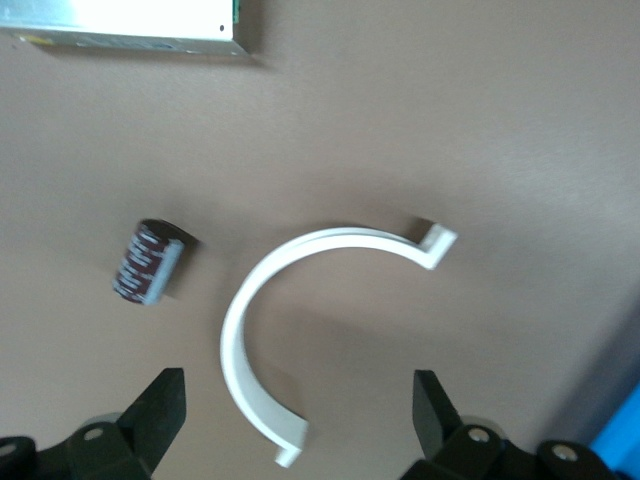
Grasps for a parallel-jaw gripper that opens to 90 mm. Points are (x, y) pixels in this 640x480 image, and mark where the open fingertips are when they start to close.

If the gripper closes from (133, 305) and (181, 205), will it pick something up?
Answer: Yes

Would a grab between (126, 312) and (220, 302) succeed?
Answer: No

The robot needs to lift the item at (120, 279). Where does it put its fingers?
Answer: [[121, 241], [193, 274]]

